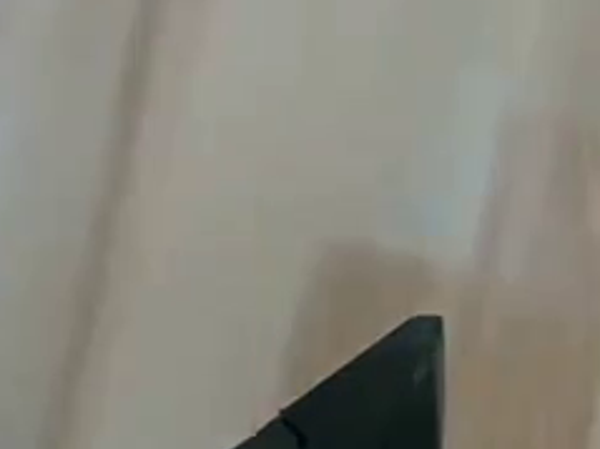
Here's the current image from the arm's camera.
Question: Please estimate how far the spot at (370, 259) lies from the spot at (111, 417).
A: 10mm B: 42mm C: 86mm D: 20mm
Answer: C

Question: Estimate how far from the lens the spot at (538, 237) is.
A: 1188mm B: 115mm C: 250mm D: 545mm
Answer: C

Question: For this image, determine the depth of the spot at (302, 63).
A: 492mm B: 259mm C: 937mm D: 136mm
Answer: B

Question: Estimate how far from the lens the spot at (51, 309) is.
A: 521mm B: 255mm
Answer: B

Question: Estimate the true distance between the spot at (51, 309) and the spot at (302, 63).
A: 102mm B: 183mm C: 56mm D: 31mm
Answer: A

